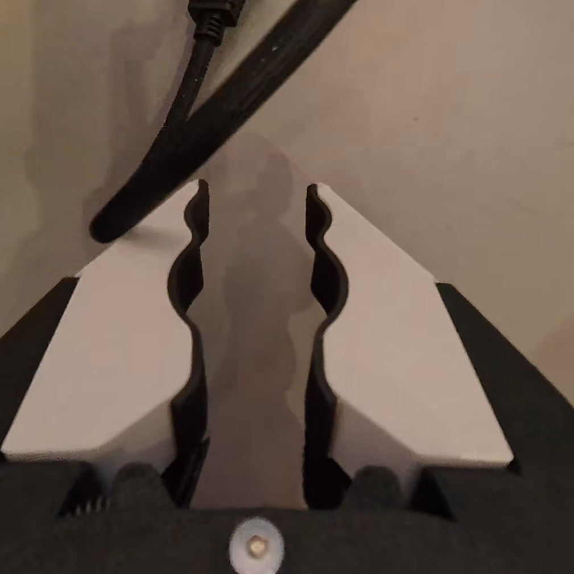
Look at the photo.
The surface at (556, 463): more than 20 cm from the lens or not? No
